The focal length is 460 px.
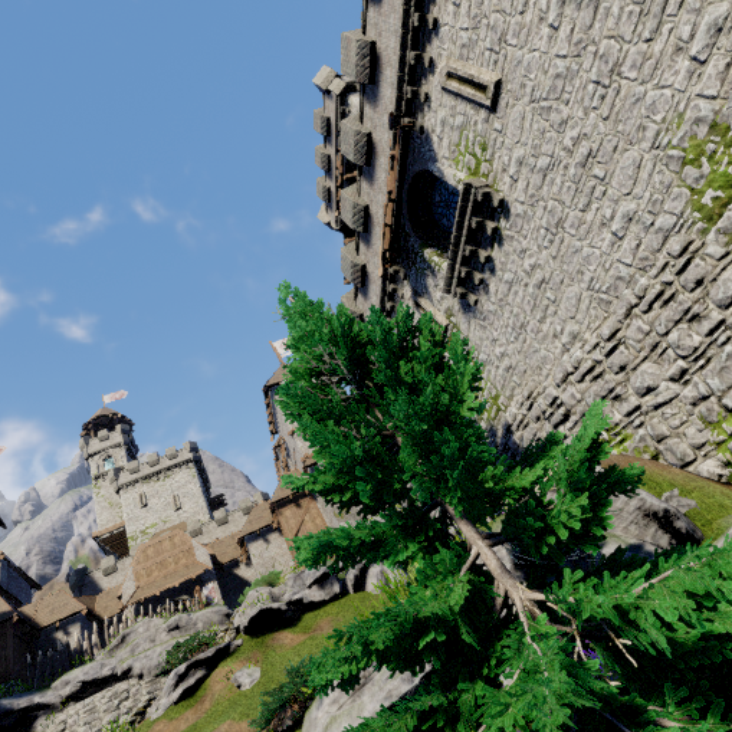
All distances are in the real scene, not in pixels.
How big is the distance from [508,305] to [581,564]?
8.59 meters

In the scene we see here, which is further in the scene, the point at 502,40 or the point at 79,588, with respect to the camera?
the point at 79,588

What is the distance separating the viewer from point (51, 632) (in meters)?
32.0

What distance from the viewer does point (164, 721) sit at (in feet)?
55.9

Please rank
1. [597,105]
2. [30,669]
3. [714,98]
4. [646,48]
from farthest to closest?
[30,669]
[597,105]
[646,48]
[714,98]

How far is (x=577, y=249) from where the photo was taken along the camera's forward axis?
1176cm

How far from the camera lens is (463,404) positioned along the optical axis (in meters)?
5.36

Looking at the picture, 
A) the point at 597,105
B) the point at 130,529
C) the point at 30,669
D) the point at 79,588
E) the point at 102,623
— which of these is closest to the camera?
the point at 597,105

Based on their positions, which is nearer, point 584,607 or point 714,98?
point 584,607

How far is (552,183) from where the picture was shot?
38.5 feet

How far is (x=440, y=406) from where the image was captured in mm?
4229

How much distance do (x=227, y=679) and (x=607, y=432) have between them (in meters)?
16.2

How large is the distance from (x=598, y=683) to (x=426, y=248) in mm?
16025

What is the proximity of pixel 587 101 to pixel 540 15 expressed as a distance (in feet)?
7.98

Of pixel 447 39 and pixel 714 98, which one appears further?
pixel 447 39

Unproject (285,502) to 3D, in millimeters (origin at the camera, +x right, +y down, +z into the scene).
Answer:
(-6329, 10626, 36297)

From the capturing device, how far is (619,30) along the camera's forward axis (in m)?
9.18

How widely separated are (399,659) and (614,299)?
1012 cm

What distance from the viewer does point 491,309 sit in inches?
612

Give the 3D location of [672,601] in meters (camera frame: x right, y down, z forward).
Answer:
(2.08, 1.60, 3.23)

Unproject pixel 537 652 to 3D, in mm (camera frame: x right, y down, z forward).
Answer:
(1306, 2182, 3627)

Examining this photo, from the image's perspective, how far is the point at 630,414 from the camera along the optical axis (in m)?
11.2

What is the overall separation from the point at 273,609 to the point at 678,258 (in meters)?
19.6
